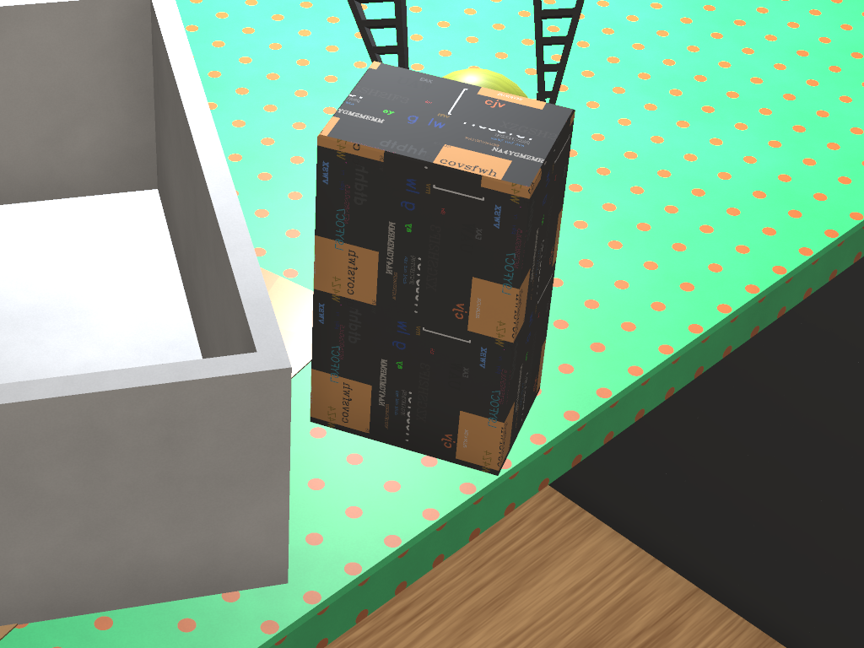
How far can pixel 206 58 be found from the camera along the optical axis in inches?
43.94

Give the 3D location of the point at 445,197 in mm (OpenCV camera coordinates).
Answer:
(6, -51, 772)

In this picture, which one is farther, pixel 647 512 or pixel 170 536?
pixel 647 512

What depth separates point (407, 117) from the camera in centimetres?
78.9

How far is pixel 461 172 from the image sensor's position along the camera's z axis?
76.2 cm

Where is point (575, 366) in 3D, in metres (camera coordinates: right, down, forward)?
(0.070, 0.021, 0.919)

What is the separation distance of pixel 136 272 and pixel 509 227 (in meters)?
0.255

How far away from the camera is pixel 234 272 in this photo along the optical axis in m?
0.765

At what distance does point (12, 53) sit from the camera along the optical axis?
933mm

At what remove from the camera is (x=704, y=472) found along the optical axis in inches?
77.69

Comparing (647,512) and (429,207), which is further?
(647,512)

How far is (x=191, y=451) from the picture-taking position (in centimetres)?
73.6

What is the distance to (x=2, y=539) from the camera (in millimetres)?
739

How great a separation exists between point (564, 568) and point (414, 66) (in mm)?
1049

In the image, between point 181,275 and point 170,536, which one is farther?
point 181,275

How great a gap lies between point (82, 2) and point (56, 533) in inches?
11.85

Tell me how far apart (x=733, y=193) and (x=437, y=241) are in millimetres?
304
